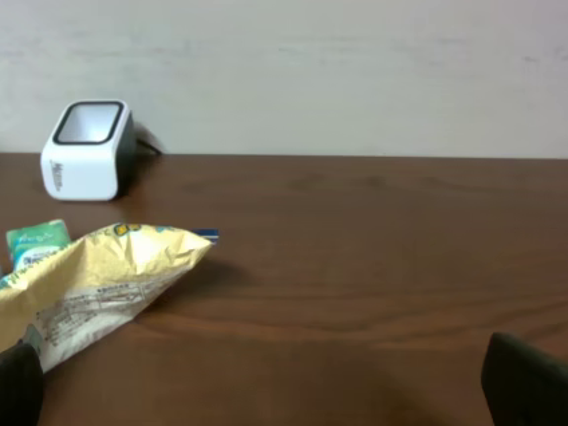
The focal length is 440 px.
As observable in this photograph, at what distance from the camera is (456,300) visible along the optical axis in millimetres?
358

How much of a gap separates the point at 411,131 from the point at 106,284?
1.495ft

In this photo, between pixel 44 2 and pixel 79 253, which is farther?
pixel 44 2

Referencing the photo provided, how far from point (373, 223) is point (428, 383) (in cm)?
19.8

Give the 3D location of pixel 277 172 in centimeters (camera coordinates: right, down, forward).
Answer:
(-0.9, -5.2, 56.5)

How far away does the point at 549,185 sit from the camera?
1.751 ft

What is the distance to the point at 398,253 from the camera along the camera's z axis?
0.412 metres

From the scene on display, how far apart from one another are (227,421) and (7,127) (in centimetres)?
56.1

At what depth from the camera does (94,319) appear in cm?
30.1

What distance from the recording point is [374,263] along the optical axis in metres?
0.399

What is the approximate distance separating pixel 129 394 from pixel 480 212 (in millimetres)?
390

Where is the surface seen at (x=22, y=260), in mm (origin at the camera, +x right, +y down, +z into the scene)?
(-215, 39, 340)

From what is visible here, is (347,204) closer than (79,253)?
No

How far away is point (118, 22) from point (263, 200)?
291 mm

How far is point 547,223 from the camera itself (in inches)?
18.20

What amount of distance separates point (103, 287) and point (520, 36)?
54.4 cm

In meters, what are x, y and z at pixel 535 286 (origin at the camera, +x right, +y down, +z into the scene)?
(0.209, 0.061, 0.375)

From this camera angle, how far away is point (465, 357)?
0.308 metres

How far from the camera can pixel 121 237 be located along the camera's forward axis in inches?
11.26

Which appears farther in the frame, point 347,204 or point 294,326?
point 347,204

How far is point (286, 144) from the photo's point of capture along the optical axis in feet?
1.999

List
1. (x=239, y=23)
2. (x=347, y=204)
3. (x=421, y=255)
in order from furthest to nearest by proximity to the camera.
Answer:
(x=239, y=23)
(x=347, y=204)
(x=421, y=255)

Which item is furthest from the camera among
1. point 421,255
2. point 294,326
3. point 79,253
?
point 421,255
